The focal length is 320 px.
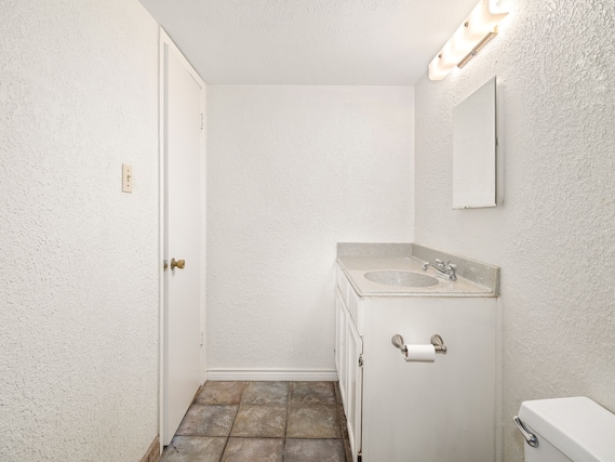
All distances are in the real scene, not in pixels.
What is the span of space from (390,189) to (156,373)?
6.12ft

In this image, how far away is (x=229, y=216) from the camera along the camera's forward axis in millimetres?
2317

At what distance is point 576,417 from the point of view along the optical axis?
0.79 metres

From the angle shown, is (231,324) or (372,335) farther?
(231,324)

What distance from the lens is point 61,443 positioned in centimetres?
94

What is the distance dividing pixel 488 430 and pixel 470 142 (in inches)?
48.9

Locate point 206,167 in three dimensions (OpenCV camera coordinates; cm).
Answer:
(-73, -46, 229)

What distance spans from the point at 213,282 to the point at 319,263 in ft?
2.59

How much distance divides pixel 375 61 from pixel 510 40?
0.84m

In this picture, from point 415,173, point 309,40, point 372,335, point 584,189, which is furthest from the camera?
point 415,173

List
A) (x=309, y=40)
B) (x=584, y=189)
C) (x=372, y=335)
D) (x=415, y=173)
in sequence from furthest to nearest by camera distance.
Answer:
(x=415, y=173), (x=309, y=40), (x=372, y=335), (x=584, y=189)

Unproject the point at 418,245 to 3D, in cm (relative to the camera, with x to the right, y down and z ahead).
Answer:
(78, 10, 224)

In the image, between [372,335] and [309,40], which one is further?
[309,40]

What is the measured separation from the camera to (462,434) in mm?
1291

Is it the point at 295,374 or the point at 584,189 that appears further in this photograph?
the point at 295,374

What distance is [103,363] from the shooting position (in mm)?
1142

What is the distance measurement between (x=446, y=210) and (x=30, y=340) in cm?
188

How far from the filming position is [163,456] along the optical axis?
5.22 ft

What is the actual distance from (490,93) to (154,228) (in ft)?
5.36

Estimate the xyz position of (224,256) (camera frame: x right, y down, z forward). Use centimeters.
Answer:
(-61, 19, 232)

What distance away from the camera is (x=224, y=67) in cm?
202

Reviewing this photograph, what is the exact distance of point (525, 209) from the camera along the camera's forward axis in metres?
1.16

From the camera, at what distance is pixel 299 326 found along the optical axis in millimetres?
2349
